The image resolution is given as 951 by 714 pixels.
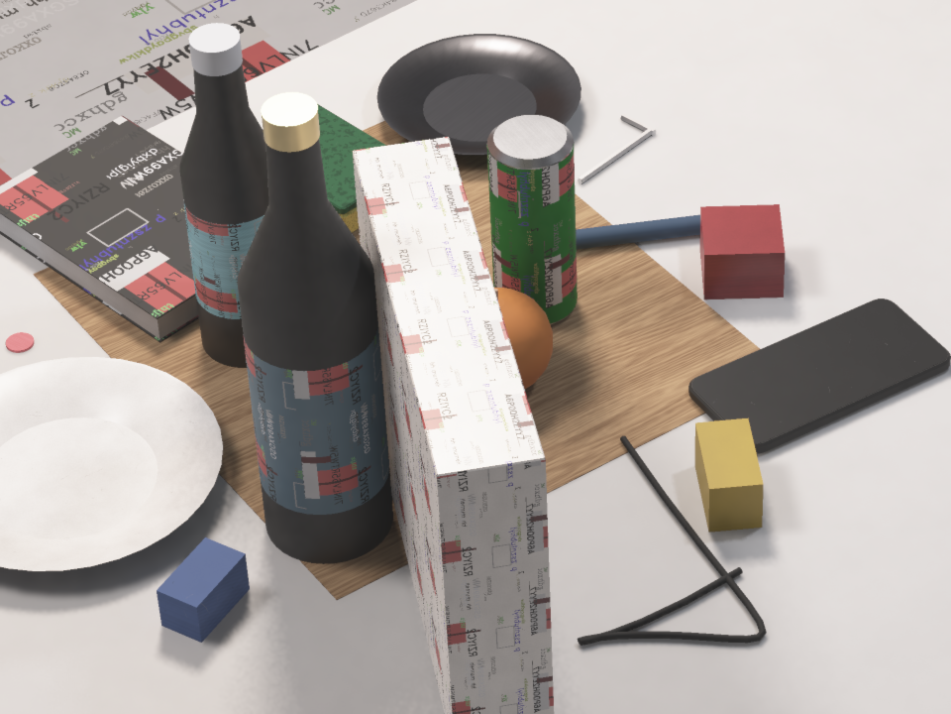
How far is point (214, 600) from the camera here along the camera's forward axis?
175.0 centimetres

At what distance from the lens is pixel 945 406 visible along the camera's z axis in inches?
73.98

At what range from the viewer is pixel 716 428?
5.970 feet

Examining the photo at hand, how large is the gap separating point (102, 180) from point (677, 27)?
435mm

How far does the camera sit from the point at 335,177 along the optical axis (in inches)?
80.06

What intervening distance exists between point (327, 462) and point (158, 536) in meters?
0.12

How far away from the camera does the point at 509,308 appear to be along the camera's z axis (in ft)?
6.13

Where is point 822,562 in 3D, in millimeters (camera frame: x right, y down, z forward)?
(201, 119, 1781)

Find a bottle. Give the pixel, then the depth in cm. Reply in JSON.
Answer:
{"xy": [313, 356], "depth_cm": 169.1}

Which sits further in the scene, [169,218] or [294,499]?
[169,218]

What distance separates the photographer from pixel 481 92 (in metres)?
2.13

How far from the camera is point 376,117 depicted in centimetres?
212.5

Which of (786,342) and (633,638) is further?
(786,342)

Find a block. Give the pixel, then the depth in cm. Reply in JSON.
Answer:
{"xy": [203, 589], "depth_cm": 174.4}

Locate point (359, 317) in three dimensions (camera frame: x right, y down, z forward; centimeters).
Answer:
(-6.4, -2.2, 169.1)

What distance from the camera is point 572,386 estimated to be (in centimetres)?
190.5

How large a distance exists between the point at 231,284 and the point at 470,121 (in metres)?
0.29

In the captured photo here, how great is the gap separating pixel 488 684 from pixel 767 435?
0.970 ft
